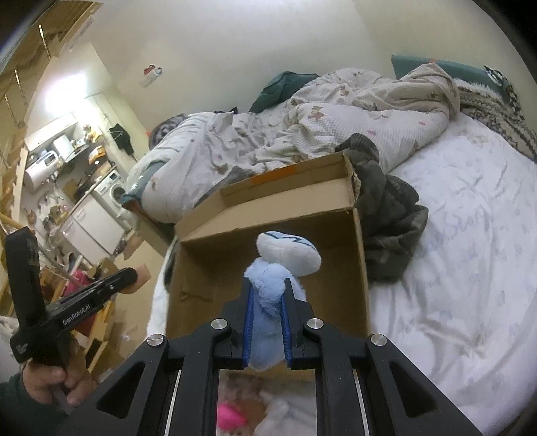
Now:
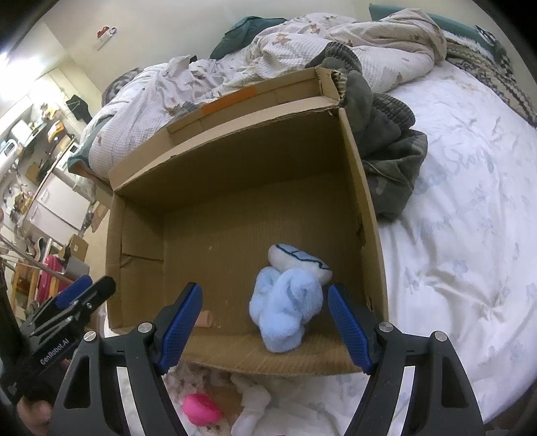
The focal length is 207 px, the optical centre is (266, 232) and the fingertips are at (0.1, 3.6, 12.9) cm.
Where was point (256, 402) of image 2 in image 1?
[277, 411]
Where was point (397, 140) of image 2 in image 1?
[403, 217]
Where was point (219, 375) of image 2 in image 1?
[250, 390]
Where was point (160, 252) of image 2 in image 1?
[211, 294]
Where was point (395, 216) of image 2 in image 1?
[396, 278]
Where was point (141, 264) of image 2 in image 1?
[195, 302]
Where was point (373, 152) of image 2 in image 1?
[382, 228]
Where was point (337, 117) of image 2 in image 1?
[351, 215]
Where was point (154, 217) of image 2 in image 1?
[207, 266]
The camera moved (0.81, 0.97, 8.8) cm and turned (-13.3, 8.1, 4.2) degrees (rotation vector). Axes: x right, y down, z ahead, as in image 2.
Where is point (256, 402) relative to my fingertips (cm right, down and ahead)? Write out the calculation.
Same point in image 1: (277, 411)
Lens distortion: too large to triangulate
Depth by eye: about 16.5 cm
Right of the camera: about -1.1 cm
Down from the camera: about 18.1 cm
Offset = (right, down, depth) - fingertips = (-1.1, 18.1, 16.5) - (0.1, 3.6, 12.9) = (-1.2, 14.5, 3.6) cm
Between the fingers? no
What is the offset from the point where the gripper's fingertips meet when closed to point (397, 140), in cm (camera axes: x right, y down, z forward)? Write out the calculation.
Same point in image 1: (403, 217)
Lens distortion: too large to triangulate
Depth by eye: about 19.2 cm
Right of the camera: about 15.6 cm
Down from the camera: about -10.9 cm
Offset = (right, down, depth) - fingertips = (15.6, -10.9, 19.2) - (0.1, 3.6, 12.9) = (15.5, -14.5, 6.3) cm
Between the fingers? no
